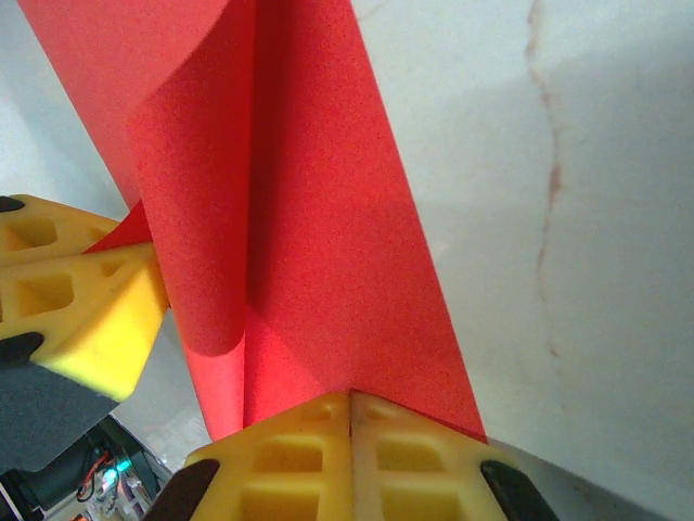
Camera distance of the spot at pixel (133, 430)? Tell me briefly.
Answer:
30.9 centimetres or so.
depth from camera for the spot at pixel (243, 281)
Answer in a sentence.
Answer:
I'd estimate 9.0 centimetres.
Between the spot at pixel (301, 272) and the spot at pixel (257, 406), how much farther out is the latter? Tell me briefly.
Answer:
4.5 centimetres.
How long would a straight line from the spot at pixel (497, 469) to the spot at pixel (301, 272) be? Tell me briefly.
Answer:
~4.7 centimetres
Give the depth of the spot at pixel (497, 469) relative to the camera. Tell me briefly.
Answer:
Maybe 6.1 centimetres.
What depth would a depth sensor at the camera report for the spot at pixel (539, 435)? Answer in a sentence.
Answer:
It's roughly 6.4 centimetres from the lens.
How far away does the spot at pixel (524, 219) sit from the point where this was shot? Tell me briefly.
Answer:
Close to 5.1 centimetres.
